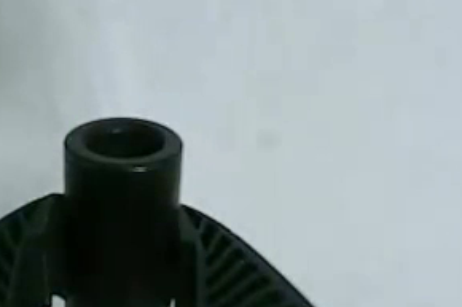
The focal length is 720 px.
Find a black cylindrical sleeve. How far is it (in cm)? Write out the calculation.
Position in the image: (123, 166)
Opposite edges: (65, 235), (175, 237)
Span in the image = sqrt((175 - 65)^2 + (237 - 235)^2) = 110 px
True span: about 2.0 cm
Distance = focal length * true span / span in the image = 720 * 2.0 / 110 = 13.1 cm
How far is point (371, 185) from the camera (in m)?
0.189
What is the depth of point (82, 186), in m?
0.125
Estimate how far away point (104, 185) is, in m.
0.122
